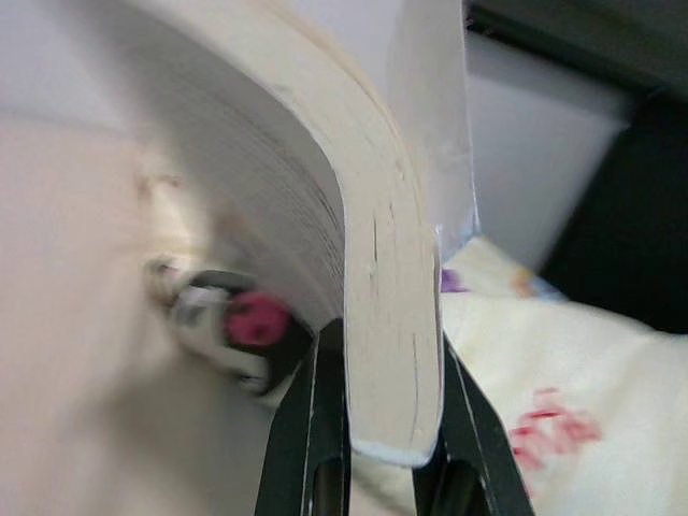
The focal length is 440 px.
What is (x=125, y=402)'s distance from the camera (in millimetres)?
277

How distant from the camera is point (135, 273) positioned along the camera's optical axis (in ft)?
1.33

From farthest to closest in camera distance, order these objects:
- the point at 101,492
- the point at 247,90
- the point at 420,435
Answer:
the point at 101,492 → the point at 247,90 → the point at 420,435

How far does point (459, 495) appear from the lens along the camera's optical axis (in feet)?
0.21

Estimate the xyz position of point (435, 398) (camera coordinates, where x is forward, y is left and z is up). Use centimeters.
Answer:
(6.9, -1.4, -2.2)

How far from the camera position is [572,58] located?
2.847 ft

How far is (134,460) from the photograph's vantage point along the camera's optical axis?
24.5 cm

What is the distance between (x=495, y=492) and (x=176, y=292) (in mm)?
332

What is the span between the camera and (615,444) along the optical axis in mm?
270

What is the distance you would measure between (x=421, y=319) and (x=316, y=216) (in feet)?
0.19

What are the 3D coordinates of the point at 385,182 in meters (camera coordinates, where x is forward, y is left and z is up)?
(0.084, -0.008, 0.014)

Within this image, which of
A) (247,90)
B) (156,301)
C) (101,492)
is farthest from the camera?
(156,301)

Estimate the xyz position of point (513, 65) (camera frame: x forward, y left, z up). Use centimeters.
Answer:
(87.3, -33.7, 38.5)

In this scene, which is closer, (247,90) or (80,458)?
(247,90)

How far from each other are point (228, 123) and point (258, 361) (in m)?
0.21

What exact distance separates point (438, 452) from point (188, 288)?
1.030 ft

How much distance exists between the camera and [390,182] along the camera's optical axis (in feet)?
0.28

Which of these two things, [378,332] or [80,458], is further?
[80,458]

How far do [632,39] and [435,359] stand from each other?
1086mm

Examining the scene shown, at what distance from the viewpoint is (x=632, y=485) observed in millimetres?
253

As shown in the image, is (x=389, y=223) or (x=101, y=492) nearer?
(x=389, y=223)

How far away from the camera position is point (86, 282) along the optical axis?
0.37m
